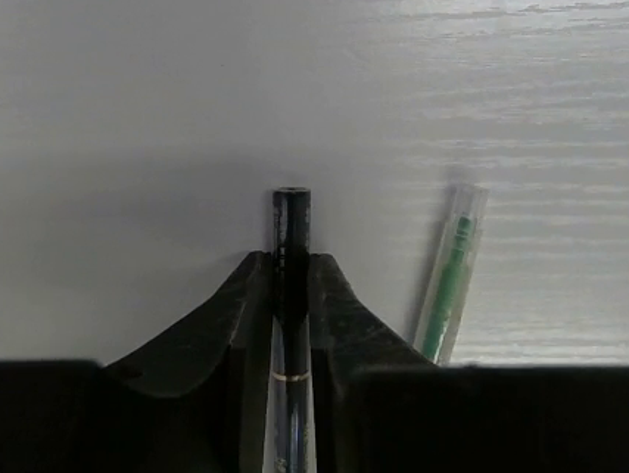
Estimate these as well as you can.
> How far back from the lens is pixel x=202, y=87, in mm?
140 millimeters, roughly.
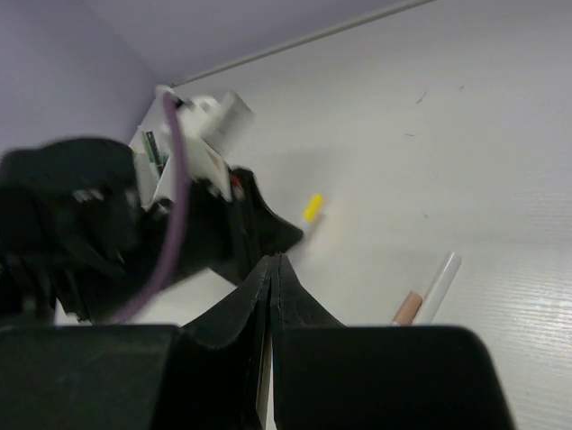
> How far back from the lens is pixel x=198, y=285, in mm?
447 millimeters, roughly.
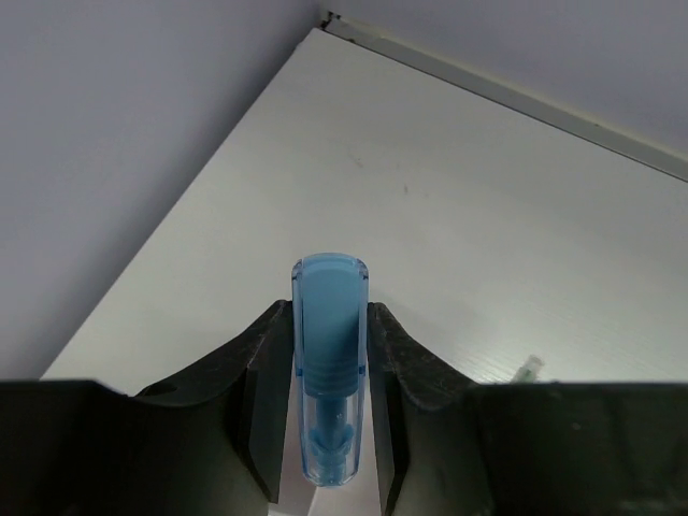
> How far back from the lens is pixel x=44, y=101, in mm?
255 millimeters, roughly.
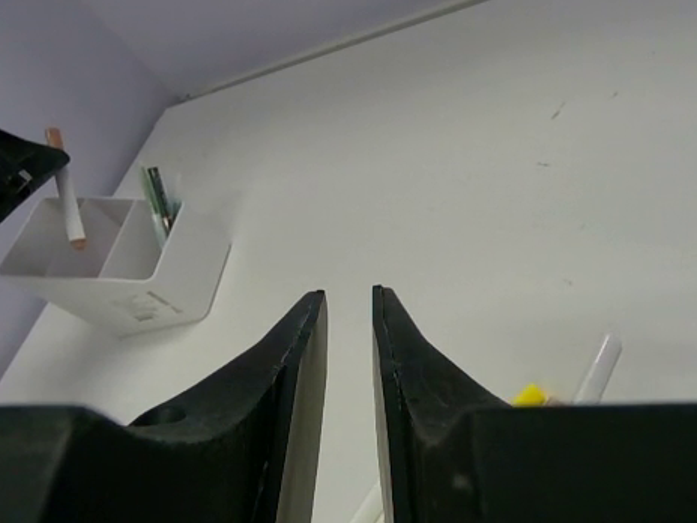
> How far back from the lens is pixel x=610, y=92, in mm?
434 millimeters, roughly.
